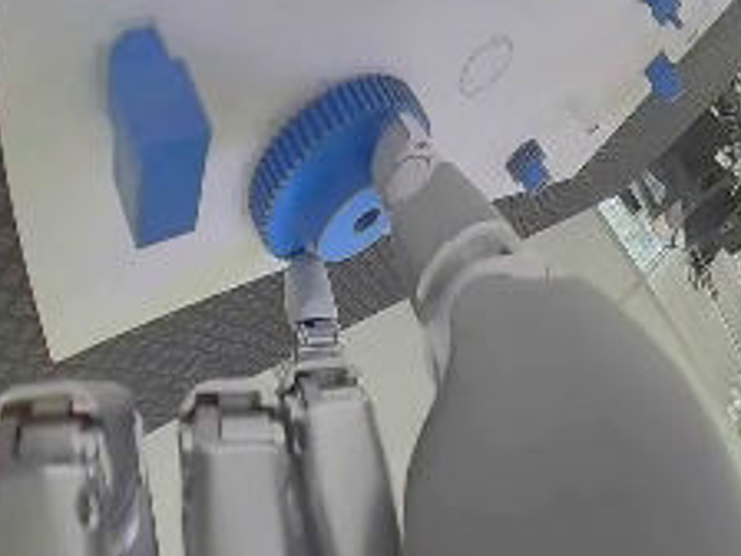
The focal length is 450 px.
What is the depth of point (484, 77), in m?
0.155
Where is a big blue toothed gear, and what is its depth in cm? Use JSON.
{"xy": [315, 190], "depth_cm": 11.6}
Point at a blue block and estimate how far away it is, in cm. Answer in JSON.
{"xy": [160, 124], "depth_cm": 5.6}
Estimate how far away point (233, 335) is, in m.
0.205
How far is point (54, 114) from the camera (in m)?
0.062
